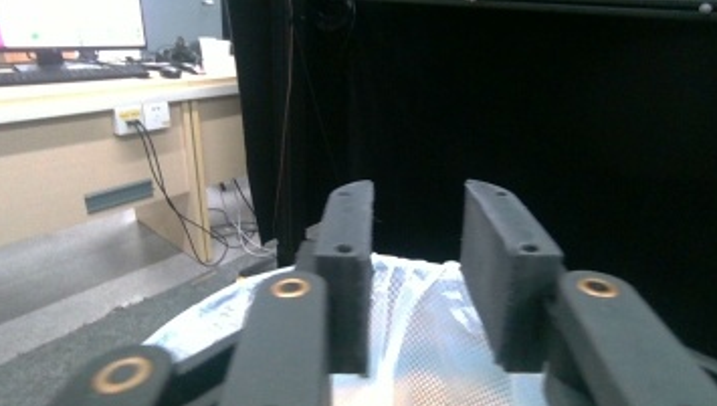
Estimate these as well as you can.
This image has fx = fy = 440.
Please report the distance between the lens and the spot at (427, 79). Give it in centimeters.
129.3 centimeters.
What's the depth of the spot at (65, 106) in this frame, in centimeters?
127.5 centimeters.
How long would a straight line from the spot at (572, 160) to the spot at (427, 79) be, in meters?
0.477 meters.
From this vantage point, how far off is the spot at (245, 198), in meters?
2.291 meters.
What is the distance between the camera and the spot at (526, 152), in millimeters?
1141 millimeters.
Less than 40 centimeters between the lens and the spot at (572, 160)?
Nope.
